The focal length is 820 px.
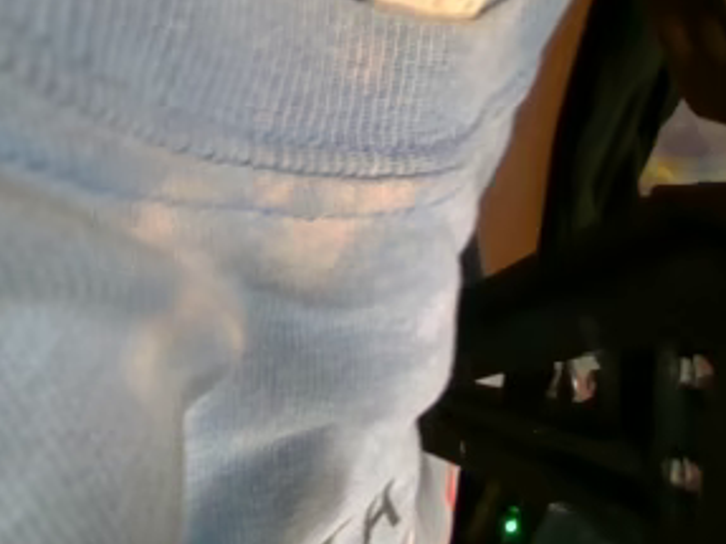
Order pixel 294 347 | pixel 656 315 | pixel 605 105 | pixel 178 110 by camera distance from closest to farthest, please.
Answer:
pixel 178 110 → pixel 294 347 → pixel 656 315 → pixel 605 105

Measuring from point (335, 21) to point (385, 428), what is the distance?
0.197ft

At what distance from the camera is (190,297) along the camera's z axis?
0.091 meters

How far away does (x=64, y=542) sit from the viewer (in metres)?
0.078

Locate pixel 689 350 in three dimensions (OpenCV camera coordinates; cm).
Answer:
(6.2, 1.5, 16.8)

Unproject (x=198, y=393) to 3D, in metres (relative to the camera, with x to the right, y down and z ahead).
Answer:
(-0.020, 0.015, 0.099)

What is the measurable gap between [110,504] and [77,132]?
1.49 inches

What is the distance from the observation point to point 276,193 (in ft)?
0.303

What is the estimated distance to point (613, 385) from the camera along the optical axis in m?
0.184

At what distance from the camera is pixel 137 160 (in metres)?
0.078

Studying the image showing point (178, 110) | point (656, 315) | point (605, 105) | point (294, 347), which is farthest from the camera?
point (605, 105)

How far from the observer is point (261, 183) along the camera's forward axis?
0.090 m

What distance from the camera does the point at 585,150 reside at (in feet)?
1.313

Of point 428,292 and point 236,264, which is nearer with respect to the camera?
point 236,264

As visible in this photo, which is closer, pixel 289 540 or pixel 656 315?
pixel 289 540

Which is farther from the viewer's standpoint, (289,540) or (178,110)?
(289,540)

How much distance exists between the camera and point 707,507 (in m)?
0.168

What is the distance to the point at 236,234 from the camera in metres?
0.092

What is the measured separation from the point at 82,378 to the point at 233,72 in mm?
34

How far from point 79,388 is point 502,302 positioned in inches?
4.46

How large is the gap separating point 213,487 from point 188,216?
0.130 feet

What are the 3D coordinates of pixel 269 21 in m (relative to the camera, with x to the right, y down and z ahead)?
(-0.010, -0.026, 0.082)

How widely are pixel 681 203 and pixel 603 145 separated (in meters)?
0.235
